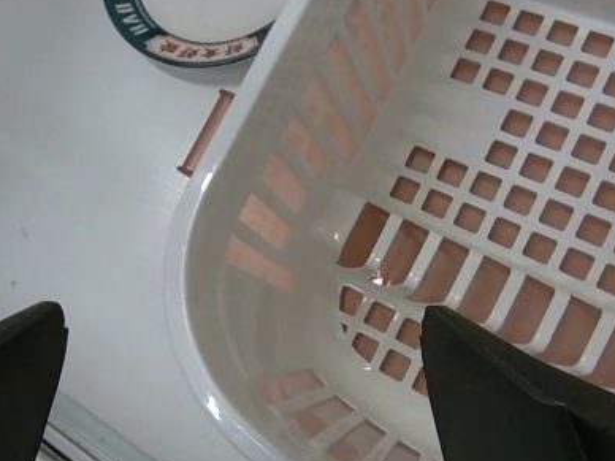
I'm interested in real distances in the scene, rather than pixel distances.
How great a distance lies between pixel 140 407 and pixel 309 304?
14.2 centimetres

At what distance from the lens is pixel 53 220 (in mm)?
467

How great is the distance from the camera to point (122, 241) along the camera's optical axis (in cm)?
45.0

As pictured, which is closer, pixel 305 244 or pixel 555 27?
pixel 305 244

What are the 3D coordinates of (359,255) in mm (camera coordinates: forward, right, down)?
(362, 29, 15)

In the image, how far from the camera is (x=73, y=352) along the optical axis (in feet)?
1.45

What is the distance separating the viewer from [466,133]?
0.40 metres

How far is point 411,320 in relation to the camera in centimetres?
38.3

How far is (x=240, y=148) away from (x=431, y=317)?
14.9cm

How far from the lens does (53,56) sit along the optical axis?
0.50 m

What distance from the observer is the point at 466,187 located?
391 mm

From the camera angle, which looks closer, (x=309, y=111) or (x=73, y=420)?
(x=309, y=111)

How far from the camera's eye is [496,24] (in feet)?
1.35

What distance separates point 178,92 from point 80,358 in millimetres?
210

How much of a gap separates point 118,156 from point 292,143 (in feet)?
0.69

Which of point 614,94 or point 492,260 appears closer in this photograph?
point 492,260

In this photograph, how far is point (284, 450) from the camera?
235 millimetres

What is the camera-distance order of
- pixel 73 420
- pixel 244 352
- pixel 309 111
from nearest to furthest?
pixel 244 352, pixel 309 111, pixel 73 420

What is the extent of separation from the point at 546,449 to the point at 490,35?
37.2cm

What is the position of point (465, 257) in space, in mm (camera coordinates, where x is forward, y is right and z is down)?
(349, 86, 15)

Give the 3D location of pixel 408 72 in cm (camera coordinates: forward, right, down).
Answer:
(40.3, 6.3, -10.1)

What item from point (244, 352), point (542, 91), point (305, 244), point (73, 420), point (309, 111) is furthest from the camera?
point (73, 420)

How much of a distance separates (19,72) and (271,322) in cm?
32.8
